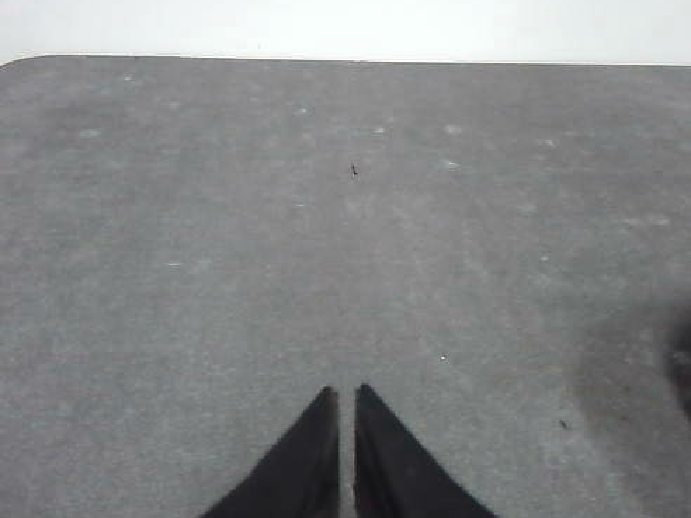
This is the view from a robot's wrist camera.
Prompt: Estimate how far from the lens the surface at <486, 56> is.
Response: 71.9 centimeters

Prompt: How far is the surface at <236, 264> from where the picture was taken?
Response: 36.7 centimeters

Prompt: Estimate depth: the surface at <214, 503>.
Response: 23.6 centimeters

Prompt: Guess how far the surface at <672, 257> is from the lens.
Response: 39.1 centimeters

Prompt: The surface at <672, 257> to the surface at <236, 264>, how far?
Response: 26.3 centimeters

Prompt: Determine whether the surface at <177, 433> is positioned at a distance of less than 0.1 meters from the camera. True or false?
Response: false

